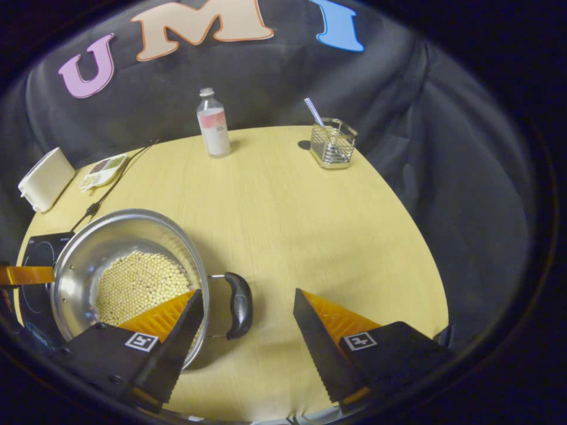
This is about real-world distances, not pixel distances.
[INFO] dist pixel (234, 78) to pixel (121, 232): 51 cm
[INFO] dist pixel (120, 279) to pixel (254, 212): 27 cm
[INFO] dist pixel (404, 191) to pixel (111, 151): 125 cm
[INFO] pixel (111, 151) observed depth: 46 cm
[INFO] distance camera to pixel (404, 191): 77 cm
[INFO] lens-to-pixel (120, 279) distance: 20 cm
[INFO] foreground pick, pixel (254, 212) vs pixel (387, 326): pixel (387, 326)
